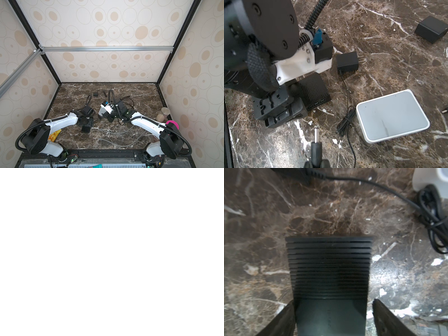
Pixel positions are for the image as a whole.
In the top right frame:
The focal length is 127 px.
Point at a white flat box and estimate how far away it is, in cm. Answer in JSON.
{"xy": [392, 116], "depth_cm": 22.1}
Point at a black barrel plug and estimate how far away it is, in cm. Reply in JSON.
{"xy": [316, 147], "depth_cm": 8.8}
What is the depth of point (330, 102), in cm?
28.2
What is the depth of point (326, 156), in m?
0.240
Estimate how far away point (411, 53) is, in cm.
28.6
